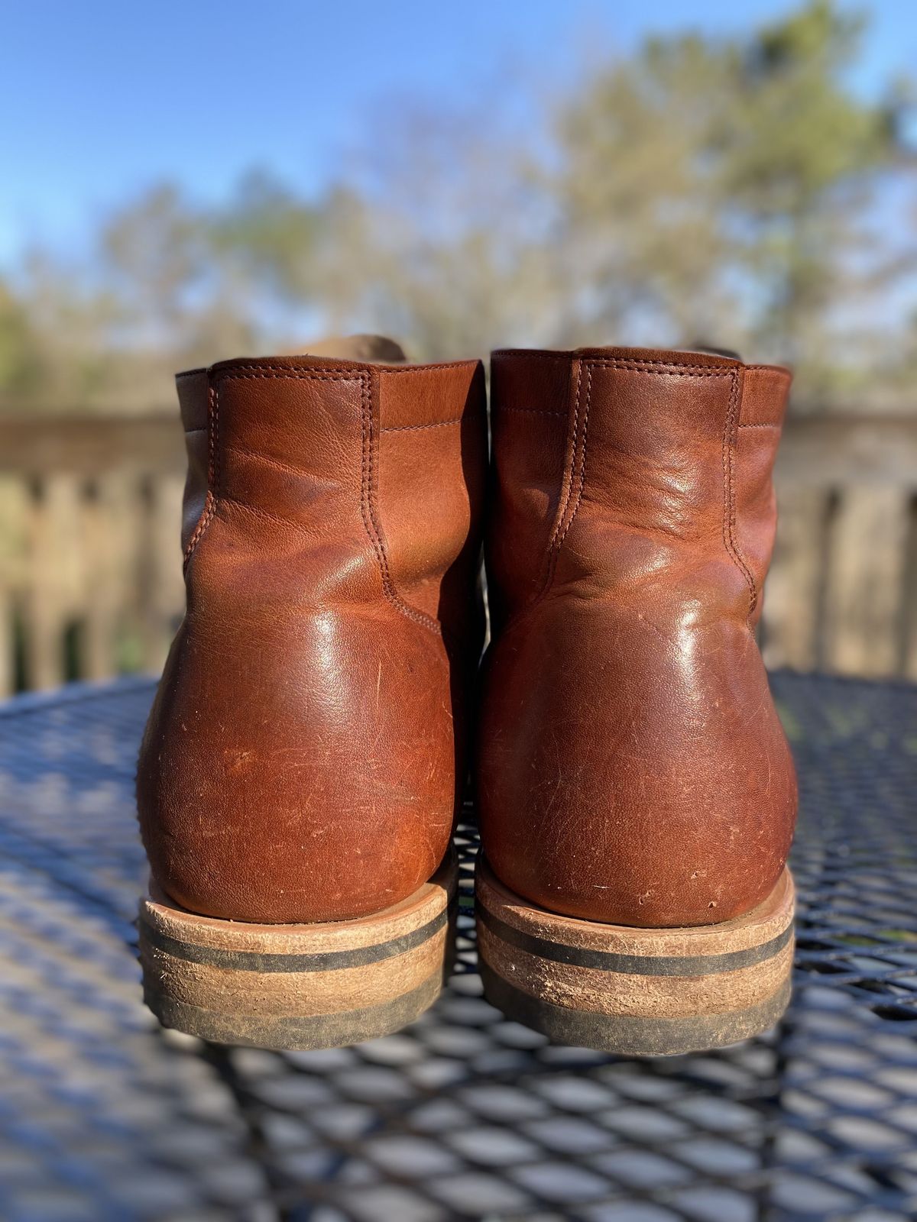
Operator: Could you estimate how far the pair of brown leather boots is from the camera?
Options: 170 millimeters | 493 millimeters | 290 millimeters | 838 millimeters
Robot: 290 millimeters
